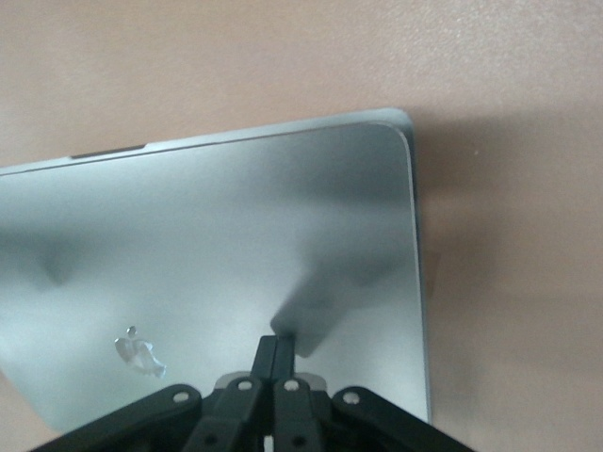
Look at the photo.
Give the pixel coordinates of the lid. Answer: (207, 234)
